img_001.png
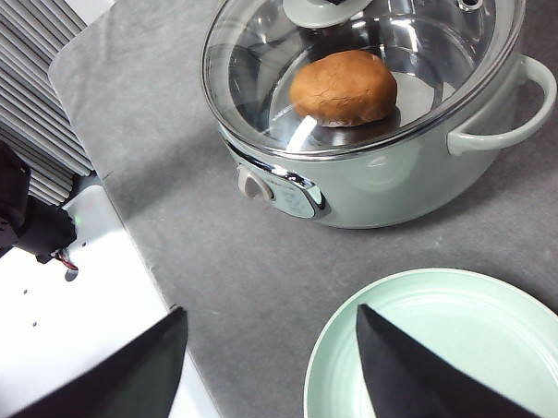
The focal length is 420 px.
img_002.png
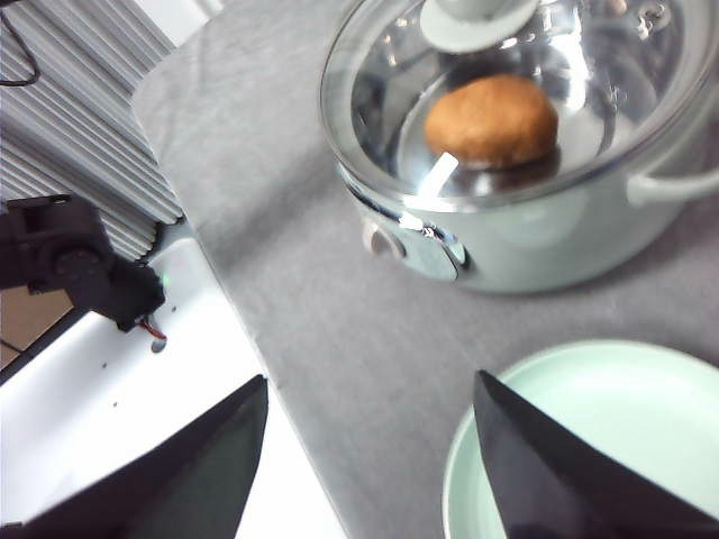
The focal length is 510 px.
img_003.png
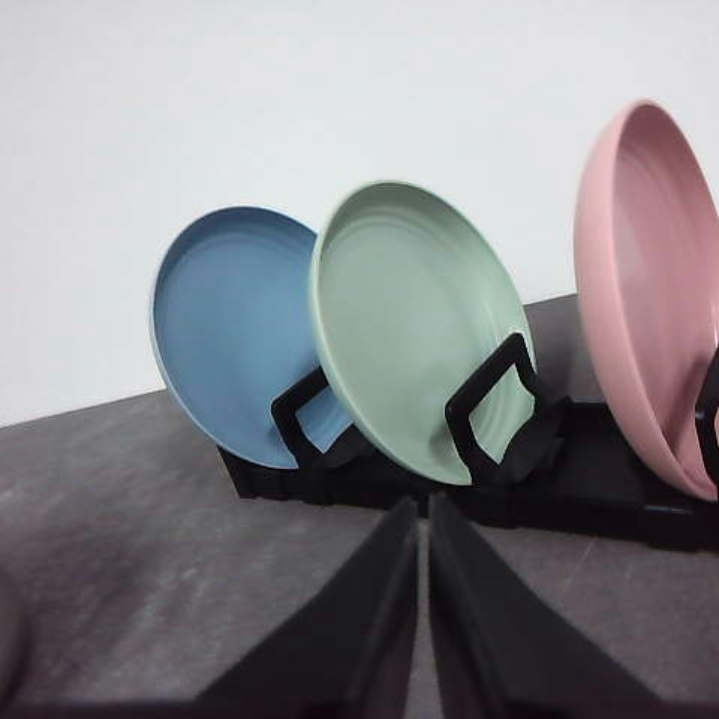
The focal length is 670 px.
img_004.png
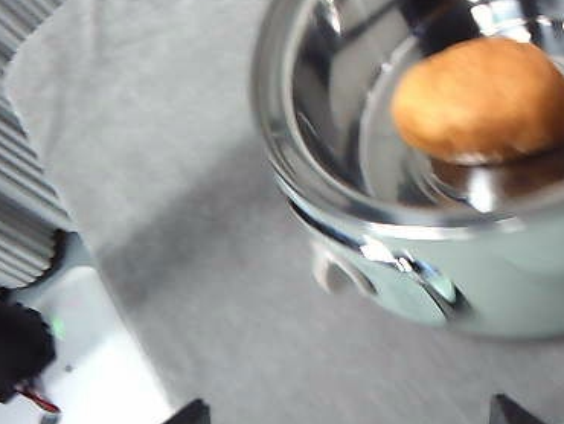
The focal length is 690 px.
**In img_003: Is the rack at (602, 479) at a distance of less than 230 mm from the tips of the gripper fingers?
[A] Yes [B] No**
B

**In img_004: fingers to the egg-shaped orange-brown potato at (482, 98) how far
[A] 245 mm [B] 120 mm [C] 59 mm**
A

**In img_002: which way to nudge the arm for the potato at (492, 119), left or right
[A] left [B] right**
B

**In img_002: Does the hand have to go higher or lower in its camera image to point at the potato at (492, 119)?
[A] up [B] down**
A

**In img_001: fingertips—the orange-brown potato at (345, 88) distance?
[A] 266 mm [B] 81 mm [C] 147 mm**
A

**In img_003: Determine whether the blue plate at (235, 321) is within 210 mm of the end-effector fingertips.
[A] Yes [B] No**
B

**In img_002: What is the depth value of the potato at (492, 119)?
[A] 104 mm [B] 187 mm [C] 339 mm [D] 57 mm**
C

